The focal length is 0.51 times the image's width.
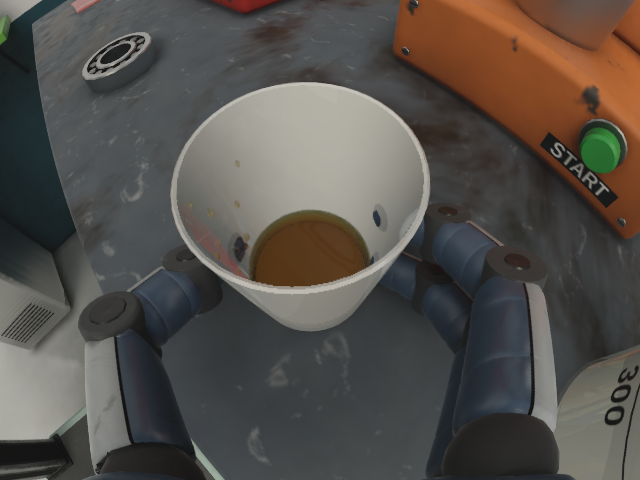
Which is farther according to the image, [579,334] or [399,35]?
[399,35]

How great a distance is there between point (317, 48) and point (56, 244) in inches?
57.52

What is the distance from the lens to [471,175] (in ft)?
0.57

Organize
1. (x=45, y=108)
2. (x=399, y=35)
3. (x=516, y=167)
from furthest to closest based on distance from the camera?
(x=45, y=108) → (x=399, y=35) → (x=516, y=167)

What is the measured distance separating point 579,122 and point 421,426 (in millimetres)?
179

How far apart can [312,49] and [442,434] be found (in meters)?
0.26

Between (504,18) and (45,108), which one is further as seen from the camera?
(45,108)

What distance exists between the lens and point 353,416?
122 millimetres

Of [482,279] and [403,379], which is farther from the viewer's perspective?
[403,379]

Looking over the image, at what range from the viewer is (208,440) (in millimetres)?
117

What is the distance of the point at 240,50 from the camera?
231mm

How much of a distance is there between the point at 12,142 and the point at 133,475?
1244 mm

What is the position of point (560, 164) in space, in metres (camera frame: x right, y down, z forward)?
(0.151, -0.047, 0.164)

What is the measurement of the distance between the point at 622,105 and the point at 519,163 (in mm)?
79

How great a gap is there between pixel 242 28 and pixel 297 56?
0.08 m

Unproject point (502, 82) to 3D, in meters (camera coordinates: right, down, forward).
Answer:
(0.112, -0.096, 0.163)

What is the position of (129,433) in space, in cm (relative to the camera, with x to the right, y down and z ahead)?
(-3.4, 3.5, 4.5)

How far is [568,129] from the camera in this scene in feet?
0.48

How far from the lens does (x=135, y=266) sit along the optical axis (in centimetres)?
15.2

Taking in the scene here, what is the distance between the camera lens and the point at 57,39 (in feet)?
0.98

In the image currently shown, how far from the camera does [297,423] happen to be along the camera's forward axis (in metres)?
0.12

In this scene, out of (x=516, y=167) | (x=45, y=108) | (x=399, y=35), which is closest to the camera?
(x=516, y=167)

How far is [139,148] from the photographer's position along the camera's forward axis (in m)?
0.19
